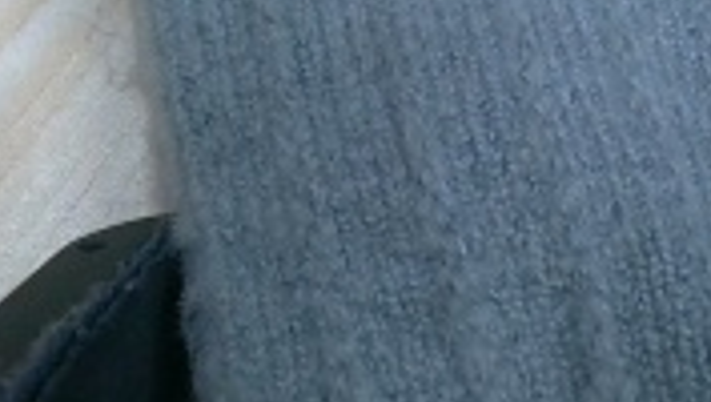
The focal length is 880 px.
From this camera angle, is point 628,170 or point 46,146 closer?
point 628,170

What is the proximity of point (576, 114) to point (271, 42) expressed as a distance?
0.03 metres

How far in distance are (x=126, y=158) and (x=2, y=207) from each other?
15 millimetres

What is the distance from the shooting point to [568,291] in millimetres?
83

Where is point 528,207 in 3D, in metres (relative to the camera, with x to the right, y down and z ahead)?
(0.017, 0.001, 0.085)

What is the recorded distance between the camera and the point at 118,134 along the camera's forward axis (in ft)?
0.37

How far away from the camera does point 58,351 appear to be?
68mm

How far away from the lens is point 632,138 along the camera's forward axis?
88 mm

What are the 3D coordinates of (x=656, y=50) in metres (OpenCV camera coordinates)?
(0.033, -0.016, 0.091)

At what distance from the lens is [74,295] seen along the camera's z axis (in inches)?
2.93

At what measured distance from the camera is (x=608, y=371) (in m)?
0.08

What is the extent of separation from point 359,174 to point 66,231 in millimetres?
43

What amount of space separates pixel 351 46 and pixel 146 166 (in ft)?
0.12

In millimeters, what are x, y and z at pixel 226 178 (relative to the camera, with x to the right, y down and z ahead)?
(-12, -2, 87)

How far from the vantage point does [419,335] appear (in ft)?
0.27

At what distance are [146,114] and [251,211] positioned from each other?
0.113ft

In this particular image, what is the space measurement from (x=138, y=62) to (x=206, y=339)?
0.153 feet

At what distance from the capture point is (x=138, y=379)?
79 millimetres

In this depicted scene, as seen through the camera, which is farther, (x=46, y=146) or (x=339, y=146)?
(x=46, y=146)

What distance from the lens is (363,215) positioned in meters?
0.09
